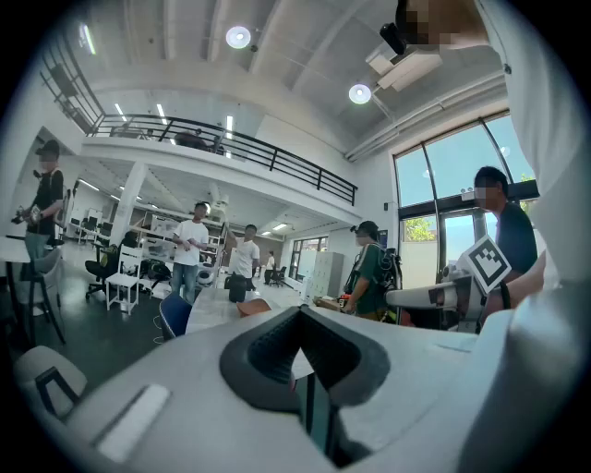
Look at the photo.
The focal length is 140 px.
> Okay, point (x=378, y=219) versus point (x=349, y=142): which one's closer to the camera?
point (x=378, y=219)
> How long would a straight line from point (x=179, y=149) to point (x=240, y=228) be (m)? No need to be exact.
4.6
> Pick the nearer of point (x=320, y=151) and point (x=265, y=234).
point (x=320, y=151)
> From this vantage point, how far off is point (x=276, y=242) (m)? No need to be exact.
6.4
> Which lies at a shorter distance from the camera: point (x=179, y=149) or point (x=240, y=228)?
point (x=179, y=149)
> If I drew a straight line from point (x=320, y=151) to point (x=276, y=242), how long would it be (m)? No need to be exact.
4.2
